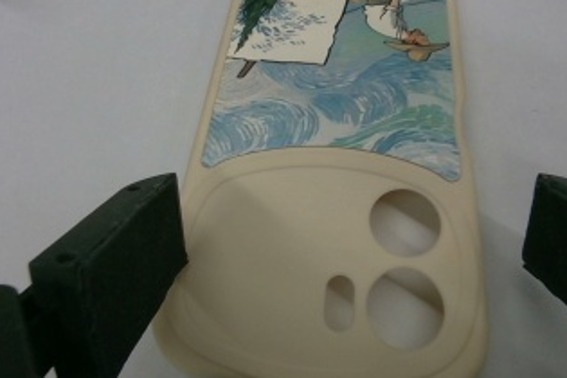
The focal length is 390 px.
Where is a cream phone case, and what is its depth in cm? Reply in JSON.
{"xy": [328, 292], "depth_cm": 8.7}
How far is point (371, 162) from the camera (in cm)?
9.7
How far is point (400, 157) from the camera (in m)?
0.098
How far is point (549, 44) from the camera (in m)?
0.139
